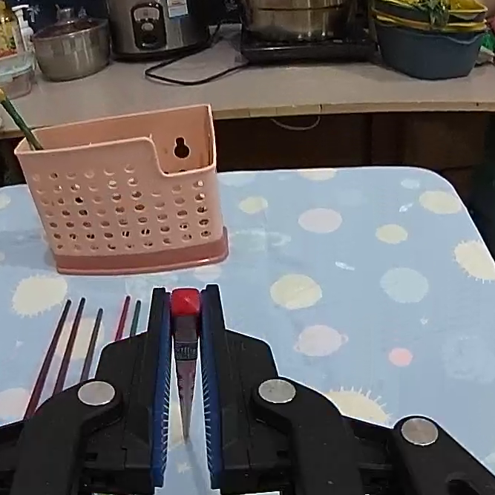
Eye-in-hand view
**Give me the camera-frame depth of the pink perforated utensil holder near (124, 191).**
16.5 inches

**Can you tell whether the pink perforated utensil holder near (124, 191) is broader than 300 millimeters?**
no

